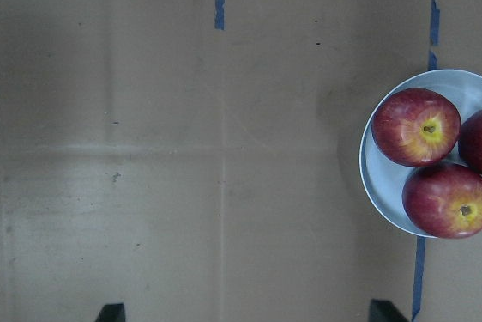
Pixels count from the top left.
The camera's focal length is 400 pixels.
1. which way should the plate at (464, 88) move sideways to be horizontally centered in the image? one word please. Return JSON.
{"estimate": "left"}
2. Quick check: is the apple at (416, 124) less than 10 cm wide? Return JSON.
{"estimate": true}
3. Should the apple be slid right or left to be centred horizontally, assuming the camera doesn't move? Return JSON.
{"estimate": "left"}
